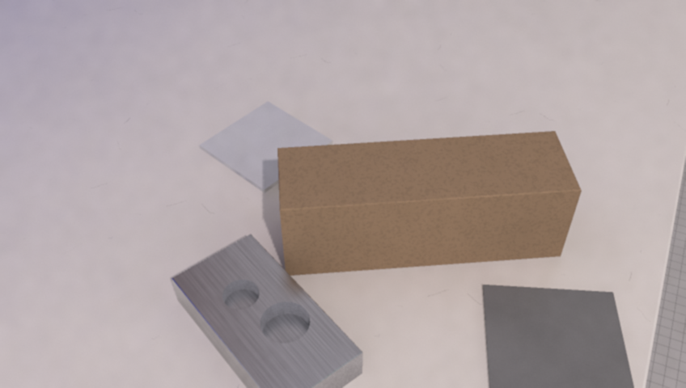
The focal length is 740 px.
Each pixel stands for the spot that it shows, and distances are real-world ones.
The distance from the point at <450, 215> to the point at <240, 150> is 213 mm.
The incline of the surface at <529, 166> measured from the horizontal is 0 degrees.
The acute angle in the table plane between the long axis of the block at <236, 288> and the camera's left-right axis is 51 degrees.
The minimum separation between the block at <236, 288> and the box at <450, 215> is 8 mm.
